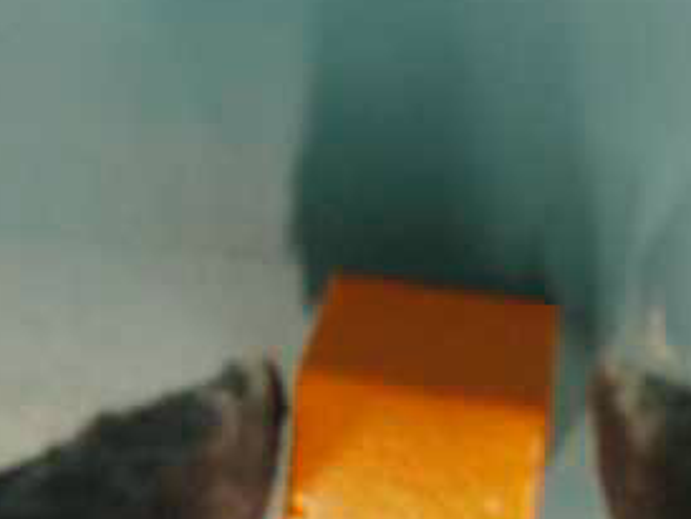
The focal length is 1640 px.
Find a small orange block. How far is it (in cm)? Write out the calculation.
Pixel: (422, 381)
Edges: (296, 427), (543, 462)
Span in the image = sqrt((543 - 296)^2 + (462 - 427)^2) = 249 px
Actual span ≈ 2.3 cm
Depth = focal length * actual span / span in the image = 1640 * 2.3 / 249 = 15.1 cm
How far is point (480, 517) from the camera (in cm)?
15.4
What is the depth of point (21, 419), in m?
0.184
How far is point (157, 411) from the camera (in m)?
0.129
